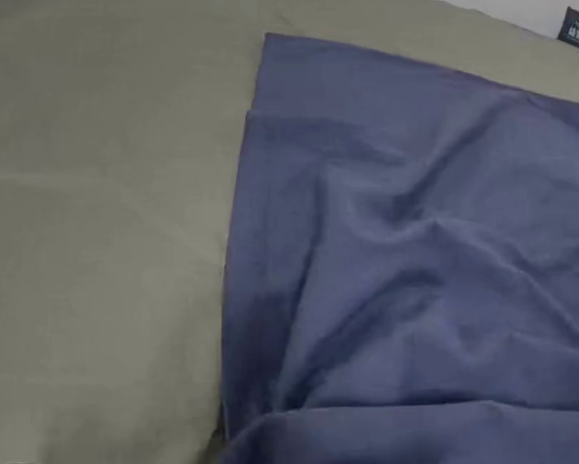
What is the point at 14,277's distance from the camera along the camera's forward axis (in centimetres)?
18.7

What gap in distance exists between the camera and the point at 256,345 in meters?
0.177

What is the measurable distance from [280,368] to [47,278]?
132 millimetres

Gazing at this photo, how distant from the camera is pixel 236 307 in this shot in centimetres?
19.1

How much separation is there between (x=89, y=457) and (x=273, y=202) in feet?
0.557

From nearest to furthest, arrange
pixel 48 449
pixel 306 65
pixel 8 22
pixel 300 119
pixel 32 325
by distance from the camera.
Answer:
pixel 48 449, pixel 32 325, pixel 300 119, pixel 306 65, pixel 8 22

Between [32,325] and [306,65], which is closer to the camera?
[32,325]

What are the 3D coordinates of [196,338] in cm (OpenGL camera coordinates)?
(-4.3, -4.9, -17.8)

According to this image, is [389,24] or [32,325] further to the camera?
[389,24]

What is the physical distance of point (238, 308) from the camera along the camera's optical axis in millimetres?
190

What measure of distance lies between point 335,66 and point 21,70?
1.106ft

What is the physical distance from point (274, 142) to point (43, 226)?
0.163m

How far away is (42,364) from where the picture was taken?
158 mm

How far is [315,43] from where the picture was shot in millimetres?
421

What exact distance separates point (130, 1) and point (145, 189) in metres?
0.503

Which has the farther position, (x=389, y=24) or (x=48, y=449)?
(x=389, y=24)

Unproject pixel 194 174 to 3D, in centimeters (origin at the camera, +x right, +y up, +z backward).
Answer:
(-6.0, 3.8, -25.3)

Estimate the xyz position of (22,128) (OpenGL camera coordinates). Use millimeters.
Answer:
(-215, 93, -280)

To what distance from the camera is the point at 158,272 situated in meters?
0.200

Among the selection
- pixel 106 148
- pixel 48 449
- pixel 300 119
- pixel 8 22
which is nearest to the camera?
pixel 48 449

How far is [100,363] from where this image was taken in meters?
0.163

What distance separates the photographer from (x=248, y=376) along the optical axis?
0.166m

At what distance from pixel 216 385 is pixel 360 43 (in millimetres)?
449
